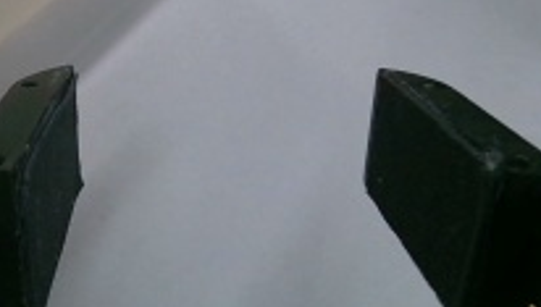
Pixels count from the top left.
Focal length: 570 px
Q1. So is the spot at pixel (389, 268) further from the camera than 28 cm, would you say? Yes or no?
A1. No.

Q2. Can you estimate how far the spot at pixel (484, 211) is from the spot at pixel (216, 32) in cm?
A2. 11.8 cm.

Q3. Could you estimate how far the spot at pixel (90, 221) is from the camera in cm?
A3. 13.9 cm.

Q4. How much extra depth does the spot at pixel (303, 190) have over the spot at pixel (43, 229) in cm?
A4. 9.5 cm.

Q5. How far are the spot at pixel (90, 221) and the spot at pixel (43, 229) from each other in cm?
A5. 6.1 cm.

